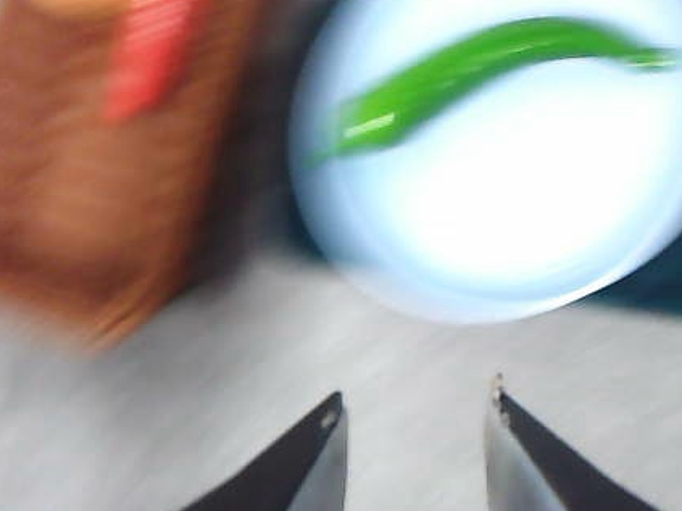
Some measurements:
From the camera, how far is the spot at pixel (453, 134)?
37 centimeters
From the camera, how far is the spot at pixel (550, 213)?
34 centimeters
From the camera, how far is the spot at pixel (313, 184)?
41 centimeters
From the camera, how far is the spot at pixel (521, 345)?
34 centimeters
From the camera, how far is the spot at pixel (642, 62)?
32 centimeters
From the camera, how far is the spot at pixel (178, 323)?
44 centimeters
